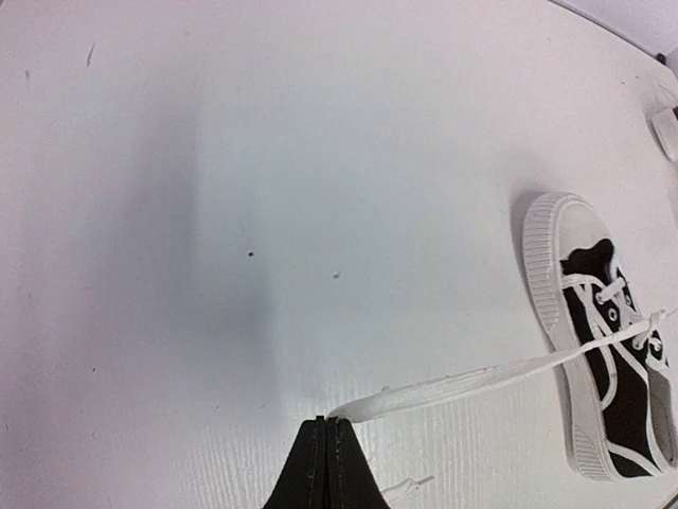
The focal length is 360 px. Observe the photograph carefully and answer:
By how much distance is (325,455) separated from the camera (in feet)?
0.247

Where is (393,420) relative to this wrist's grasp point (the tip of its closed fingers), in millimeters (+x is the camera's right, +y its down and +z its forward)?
(39, 55, 111)

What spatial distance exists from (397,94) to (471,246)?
0.422 feet

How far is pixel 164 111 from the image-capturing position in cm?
22.2

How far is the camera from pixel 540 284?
0.229m

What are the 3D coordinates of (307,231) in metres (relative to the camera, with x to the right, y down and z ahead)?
(-0.014, -0.010, 0.222)

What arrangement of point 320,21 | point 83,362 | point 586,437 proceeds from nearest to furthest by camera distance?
point 83,362 → point 586,437 → point 320,21

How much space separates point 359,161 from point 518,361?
7.21 inches

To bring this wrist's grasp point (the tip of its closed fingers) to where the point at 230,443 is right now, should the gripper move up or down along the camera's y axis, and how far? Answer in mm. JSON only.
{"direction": "down", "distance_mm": 62}

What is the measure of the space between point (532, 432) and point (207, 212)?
11.01 inches

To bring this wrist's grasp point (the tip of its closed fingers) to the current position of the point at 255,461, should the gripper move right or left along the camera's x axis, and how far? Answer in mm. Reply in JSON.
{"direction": "left", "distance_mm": 44}

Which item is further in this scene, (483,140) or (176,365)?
(483,140)

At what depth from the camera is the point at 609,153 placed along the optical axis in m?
0.309

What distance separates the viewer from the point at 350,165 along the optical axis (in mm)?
238

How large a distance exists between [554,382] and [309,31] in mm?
344

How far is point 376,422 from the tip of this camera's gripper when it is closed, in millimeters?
125

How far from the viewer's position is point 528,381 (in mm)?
228

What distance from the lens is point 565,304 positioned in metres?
0.210

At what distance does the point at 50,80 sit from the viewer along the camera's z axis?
0.209m

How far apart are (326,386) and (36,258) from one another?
205 millimetres

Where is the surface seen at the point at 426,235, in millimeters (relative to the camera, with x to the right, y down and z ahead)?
(65, -8, 237)

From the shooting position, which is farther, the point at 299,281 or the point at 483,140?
the point at 483,140

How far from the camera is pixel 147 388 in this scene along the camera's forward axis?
18.2cm

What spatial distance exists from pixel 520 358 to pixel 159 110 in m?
0.313

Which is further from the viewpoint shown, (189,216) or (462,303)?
(462,303)

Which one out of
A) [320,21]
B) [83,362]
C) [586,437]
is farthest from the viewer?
[320,21]

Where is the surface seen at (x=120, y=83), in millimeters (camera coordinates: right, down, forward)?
(-157, -123, 220)
